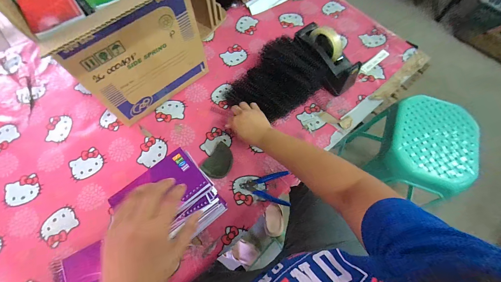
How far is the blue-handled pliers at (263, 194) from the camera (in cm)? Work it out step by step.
Opposite edges: (241, 185), (290, 206)
Physical span across the view ≈ 13.0 cm
Span in the image = √((290 - 241)² + (206 - 185)²) = 53 px
Focal length ≈ 230 px
Depth = focal length × physical span / span in the image = 230 × 13.0 / 53 = 56.4 cm
